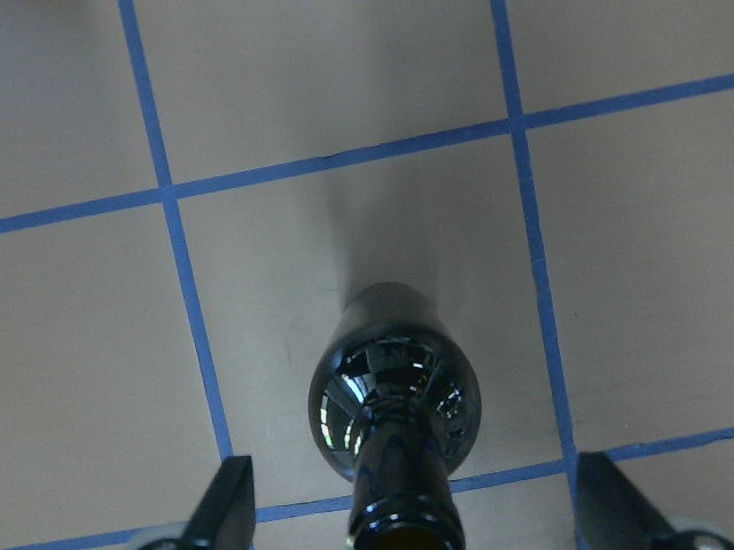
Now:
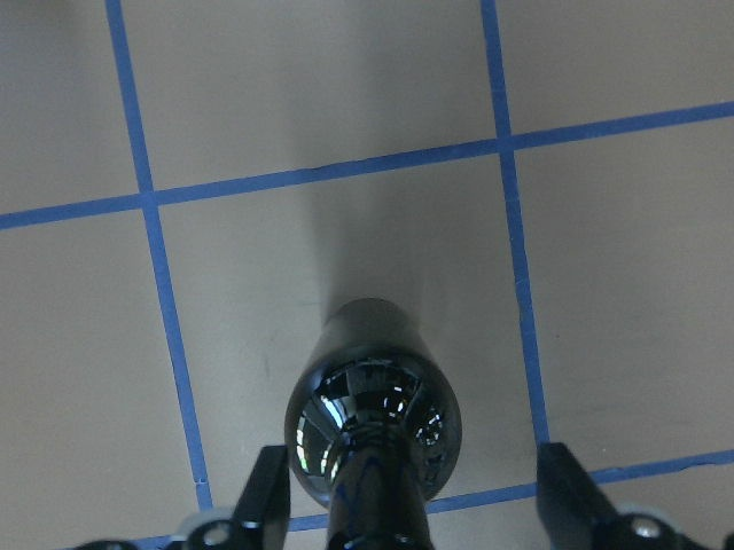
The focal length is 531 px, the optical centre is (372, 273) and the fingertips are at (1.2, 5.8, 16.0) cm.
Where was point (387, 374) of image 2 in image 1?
[406, 351]
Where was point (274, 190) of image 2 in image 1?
[291, 179]
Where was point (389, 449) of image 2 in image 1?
[410, 423]
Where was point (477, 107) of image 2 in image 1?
[488, 88]
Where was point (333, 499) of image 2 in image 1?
[357, 474]
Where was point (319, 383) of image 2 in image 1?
[340, 362]
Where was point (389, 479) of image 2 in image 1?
[411, 451]
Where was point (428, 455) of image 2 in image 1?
[448, 428]
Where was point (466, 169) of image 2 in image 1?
[478, 150]
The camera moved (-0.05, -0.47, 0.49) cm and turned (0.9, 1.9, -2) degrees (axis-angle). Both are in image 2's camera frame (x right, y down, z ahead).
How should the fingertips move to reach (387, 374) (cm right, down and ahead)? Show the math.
Match in image 1: (406, 351)
Lens distortion: small
With the camera's turn undone = (406, 351) rotated by (-0.9, -1.9, 2) degrees = (386, 360)
Shift in y = 360 − 374 = -14 px
Pixels from centre = 360 − 273 = 87 px
Depth = (focal length × move down − pixels from centre × move ahead) / shift = (531 × (-0.47) − 87 × 0.49) / (-14) = (-249.57 − 42.63) / (-14) = -292.2 / (-14) = 20.9 cm
Right of the camera = (x − centre x) × depth / focal length = (387 − 372) × 20.9 / 531 = 0.6 cm
Down from the camera = (y − centre y) × depth / focal length = (374 − 273) × 20.9 / 531 = 4.0 cm
From the fingertips = (right, down, depth) − fingertips = (0.6, 4.0, 20.9) − (1.2, 5.8, 16.0) = (-0.6, -1.8, 4.9) cm
Would the fingertips close on that exact spot? no
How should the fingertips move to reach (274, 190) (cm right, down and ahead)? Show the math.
Match in image 1: (291, 179)
Lens distortion: small
With the camera's turn undone = (291, 179) rotated by (-0.9, -1.9, 2) degrees = (276, 184)
Shift in y = 184 − 190 = -6 px, too small to triangulate
Depth by eye ≈ 35.4 cm
Right of the camera = (x − centre x) × depth / focal length = (274 − 372) × 35.4 / 531 = -6.5 cm
Down from the camera = (y − centre y) × depth / focal length = (190 − 273) × 35.4 / 531 = -5.5 cm
From the fingertips = (right, down, depth) − fingertips = (-6.5, -5.5, 35.4) − (1.2, 5.8, 16.0) = (-7.7, -11.3, 19.4) cm
Would the fingertips close on that exact spot? no
